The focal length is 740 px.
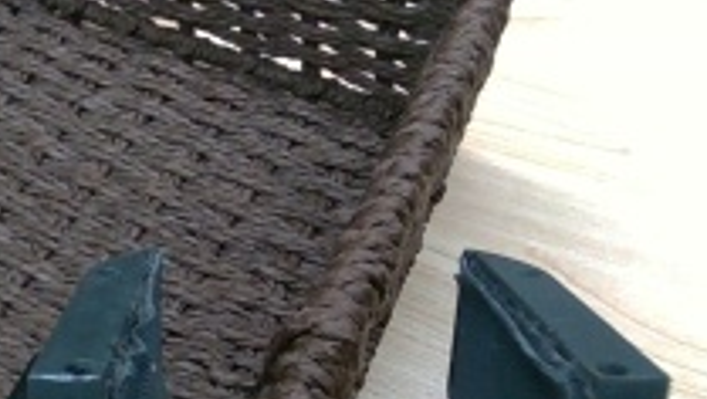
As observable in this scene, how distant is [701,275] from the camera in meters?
0.256

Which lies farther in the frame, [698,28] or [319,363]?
[698,28]

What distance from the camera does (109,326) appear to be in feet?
0.256

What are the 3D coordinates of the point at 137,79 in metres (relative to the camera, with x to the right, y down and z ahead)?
(-0.079, -0.044, 0.263)

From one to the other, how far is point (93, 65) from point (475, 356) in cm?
21.4

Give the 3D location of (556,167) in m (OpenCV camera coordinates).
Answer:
(0.071, -0.011, 0.277)

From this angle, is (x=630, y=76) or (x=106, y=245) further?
(x=630, y=76)

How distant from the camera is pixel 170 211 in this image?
232 mm

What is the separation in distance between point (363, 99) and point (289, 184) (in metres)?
0.041

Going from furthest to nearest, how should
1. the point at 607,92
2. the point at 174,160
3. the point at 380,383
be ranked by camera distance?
1. the point at 607,92
2. the point at 174,160
3. the point at 380,383

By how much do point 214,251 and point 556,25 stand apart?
18.2cm

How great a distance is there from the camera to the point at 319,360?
8.8 centimetres

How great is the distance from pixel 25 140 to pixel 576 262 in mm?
191

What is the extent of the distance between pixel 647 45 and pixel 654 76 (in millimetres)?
17

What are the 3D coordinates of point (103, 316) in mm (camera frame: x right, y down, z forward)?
(-29, 13, 81)

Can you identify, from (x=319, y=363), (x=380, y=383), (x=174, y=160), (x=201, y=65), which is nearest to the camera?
(x=319, y=363)

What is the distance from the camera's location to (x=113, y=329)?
0.077 m

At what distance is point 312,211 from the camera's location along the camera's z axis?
237 millimetres

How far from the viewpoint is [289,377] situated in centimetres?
8.6

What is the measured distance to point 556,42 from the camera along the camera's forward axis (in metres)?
0.318

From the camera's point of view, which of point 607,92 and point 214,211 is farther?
point 607,92

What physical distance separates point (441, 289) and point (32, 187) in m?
0.138

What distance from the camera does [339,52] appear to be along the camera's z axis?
25.3cm
